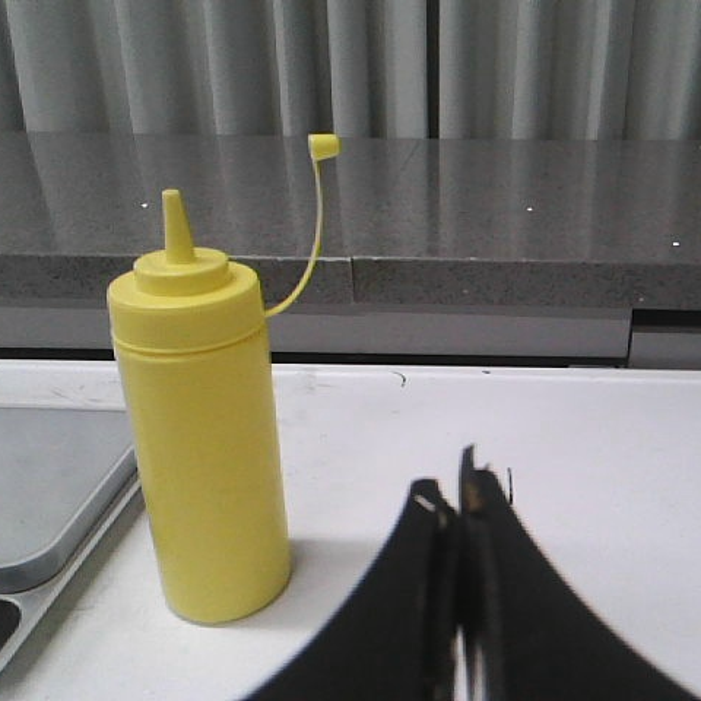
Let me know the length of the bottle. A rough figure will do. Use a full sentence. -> The estimate for the length of the bottle is 0.20 metres.
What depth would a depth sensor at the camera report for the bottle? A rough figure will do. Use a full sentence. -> Seen from the camera, the bottle lies at a depth of 0.29 metres.
